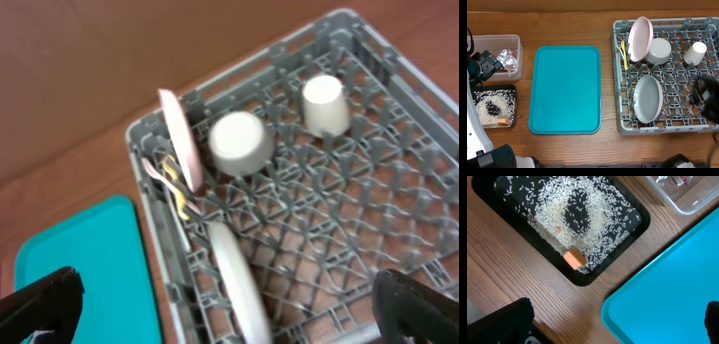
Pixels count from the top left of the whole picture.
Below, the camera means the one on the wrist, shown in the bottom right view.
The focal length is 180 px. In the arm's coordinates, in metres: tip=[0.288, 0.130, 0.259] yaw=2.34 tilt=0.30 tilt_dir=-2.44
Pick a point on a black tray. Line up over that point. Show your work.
Black tray: at (582, 279)
Spot straight below the gripper: (616, 239)
Error right in the picture ≈ -0.066 m
Error up in the picture ≈ -0.080 m
Picture right, in the arm's axes = (cos(yaw), sin(yaw)) = (cos(2.34), sin(2.34)) = (-0.696, 0.718)
Picture up, in the arm's axes = (-sin(yaw), cos(yaw)) = (-0.718, -0.696)
Move = error right * picture right + error up * picture up = -0.066 * (-0.696, 0.718) + (-0.080) * (-0.718, -0.696) = (0.103, 0.008) m
Target = tip + move = (0.288, 0.130) + (0.103, 0.008) = (0.391, 0.138) m
Length of the move = sqrt(0.103^2 + 0.008^2) = 0.103 m
Lined up to begin with (within 0.02 m)? 0.103 >= 0.02, so no
